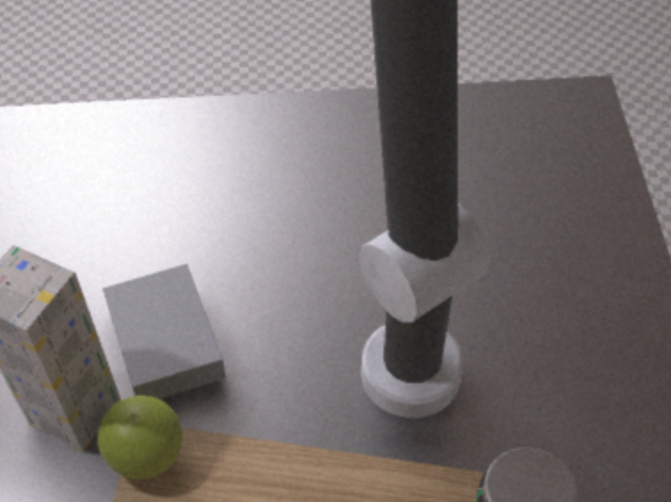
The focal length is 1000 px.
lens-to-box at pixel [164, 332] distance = 100.8 cm.
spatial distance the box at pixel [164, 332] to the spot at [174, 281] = 6.6 cm.
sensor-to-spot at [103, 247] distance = 112.4 cm.
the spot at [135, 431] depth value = 89.5 cm.
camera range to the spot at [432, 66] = 69.5 cm.
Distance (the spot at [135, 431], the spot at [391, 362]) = 25.2 cm.
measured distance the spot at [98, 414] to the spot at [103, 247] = 23.1 cm.
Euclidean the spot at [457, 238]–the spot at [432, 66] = 18.3 cm.
